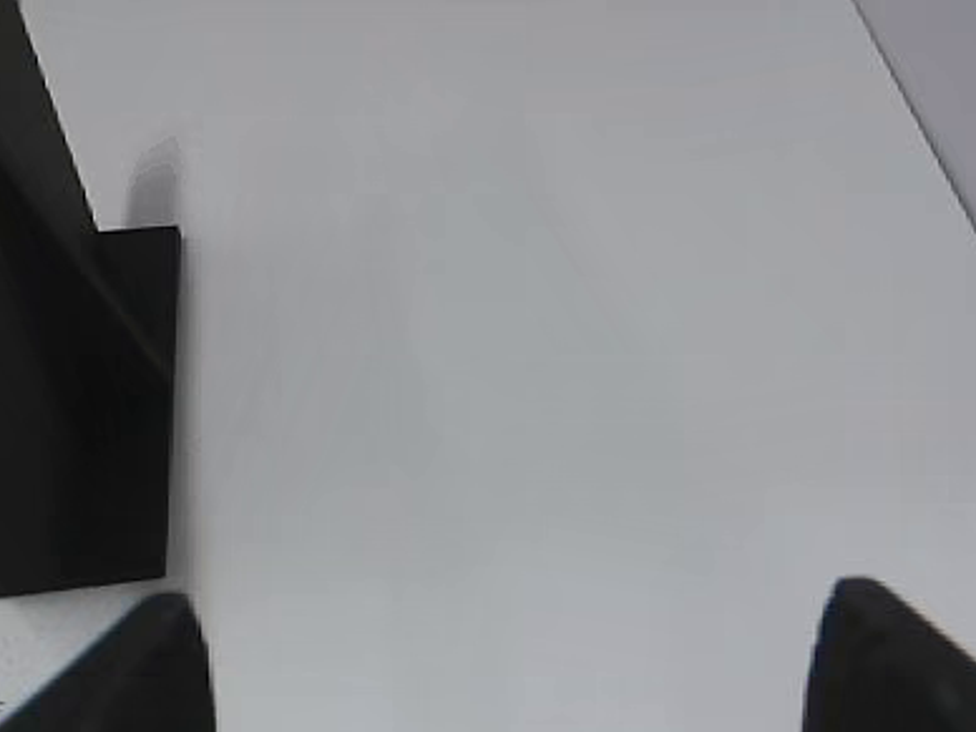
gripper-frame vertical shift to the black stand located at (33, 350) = 6.1 cm down
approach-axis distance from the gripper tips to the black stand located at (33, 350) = 25.6 cm
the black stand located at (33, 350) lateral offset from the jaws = 14.1 cm left
